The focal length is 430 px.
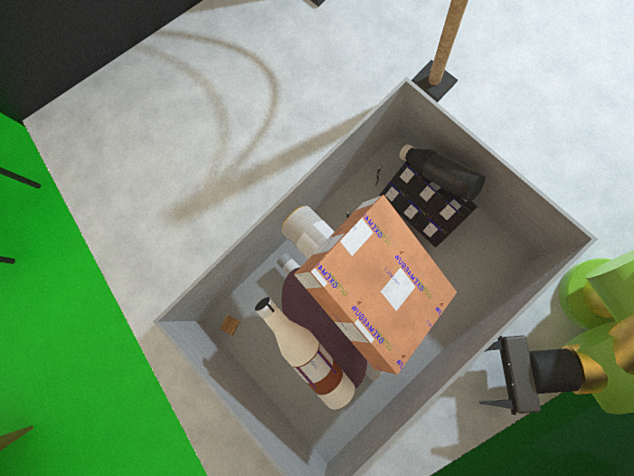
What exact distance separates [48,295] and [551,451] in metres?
2.049

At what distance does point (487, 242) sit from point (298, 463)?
56.4cm

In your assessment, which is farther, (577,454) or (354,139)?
(577,454)

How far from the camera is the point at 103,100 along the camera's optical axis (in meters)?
1.058

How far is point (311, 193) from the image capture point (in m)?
0.829

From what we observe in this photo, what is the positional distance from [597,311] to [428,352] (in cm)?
31.4

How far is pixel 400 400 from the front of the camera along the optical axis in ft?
2.646

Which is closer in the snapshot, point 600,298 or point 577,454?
point 600,298

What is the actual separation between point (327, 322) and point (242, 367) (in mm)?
230

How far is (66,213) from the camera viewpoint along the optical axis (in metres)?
2.046

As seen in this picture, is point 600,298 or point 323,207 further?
point 323,207

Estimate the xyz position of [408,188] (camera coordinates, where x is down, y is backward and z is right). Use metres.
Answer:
(-0.095, -0.852, 0.177)

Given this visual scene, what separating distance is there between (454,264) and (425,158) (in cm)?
24.4

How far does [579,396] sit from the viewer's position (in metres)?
1.134

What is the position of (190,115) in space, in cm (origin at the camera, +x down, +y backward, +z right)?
(-29.0, -102.8, -30.0)

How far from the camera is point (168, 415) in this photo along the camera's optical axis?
182.9 centimetres

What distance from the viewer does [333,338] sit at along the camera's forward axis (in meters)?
0.808

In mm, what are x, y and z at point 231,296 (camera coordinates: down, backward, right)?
(127, -937, -185)

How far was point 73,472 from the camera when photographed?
1.822 metres

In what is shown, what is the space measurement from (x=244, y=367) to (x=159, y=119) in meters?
0.615

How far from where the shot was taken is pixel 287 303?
2.884 feet
